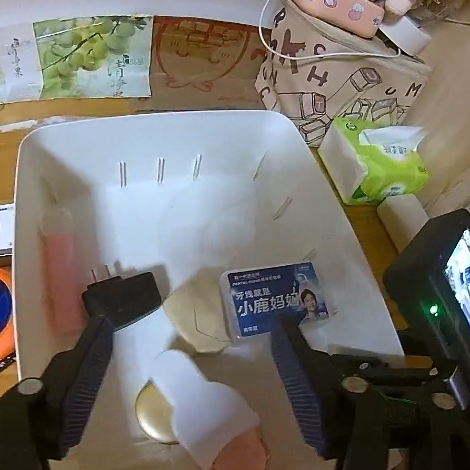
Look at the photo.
**Question:** closer one? the gold disc near (154, 417) / the black plug adapter near (122, 298)
(A) the black plug adapter (B) the gold disc
**Answer:** B

**Question:** How far from the camera would you say the blue dental floss box near (275, 301) is?
(A) 10 in (B) 17 in
**Answer:** A

**Question:** The pink tube near (59, 277) vs the green tissue pack near (380, 164), which is nearer the lens?
(A) the pink tube (B) the green tissue pack
**Answer:** A

**Question:** Does a 0.65 in opening suffice to grasp the black plug adapter near (122, 298) across its width?
(A) Yes (B) No
**Answer:** B

**Question:** I'd like to know which is nearer the camera: the blurred white-and-pink bottle near (215, 414) or the canvas bag near (341, 82).
(A) the canvas bag (B) the blurred white-and-pink bottle
**Answer:** B

